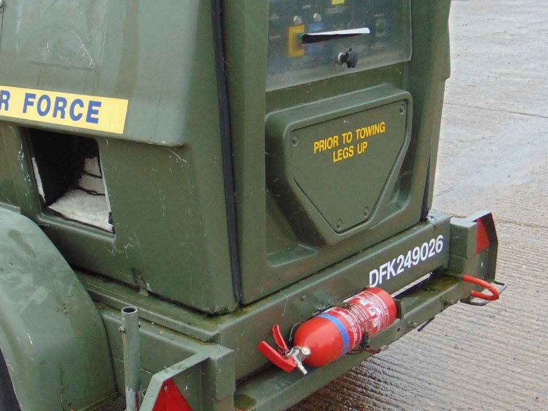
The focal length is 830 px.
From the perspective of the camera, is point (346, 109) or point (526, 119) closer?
point (346, 109)

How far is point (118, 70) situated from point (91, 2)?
224mm

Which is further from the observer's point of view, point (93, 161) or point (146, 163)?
point (93, 161)

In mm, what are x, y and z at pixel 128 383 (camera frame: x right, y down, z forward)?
(-371, 454, 2100)

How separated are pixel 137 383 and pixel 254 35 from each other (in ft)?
3.11

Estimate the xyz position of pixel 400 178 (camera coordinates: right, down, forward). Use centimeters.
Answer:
(45, -10, 310)

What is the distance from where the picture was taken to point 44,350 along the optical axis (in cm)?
228

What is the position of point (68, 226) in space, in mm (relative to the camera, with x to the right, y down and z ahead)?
(-669, 71, 2648)

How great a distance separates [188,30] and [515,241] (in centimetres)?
343

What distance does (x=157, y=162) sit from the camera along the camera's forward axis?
222cm

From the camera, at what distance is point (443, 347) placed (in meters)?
3.85

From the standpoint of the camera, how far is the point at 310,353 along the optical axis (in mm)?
2436

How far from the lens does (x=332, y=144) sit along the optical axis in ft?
8.54

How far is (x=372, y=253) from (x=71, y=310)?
42.5 inches

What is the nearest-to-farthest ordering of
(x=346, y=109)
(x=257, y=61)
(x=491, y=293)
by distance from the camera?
(x=257, y=61) < (x=346, y=109) < (x=491, y=293)

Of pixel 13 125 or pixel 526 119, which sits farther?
pixel 526 119

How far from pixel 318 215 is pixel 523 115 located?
6.03 m

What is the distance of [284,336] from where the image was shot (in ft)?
8.37

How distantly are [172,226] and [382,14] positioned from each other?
1.09 meters

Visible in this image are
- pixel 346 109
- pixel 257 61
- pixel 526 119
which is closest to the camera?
pixel 257 61

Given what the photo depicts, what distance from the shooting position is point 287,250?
8.54 ft

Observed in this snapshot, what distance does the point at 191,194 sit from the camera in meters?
2.21

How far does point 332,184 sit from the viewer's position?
265 centimetres
